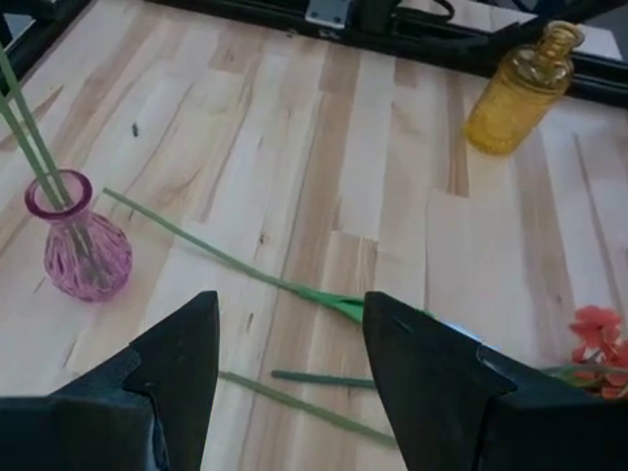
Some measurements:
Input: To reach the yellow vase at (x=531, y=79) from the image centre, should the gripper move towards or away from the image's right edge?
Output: towards
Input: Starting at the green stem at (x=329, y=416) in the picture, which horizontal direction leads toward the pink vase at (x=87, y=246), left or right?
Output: left
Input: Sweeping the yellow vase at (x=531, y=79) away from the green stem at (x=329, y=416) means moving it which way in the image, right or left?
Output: right
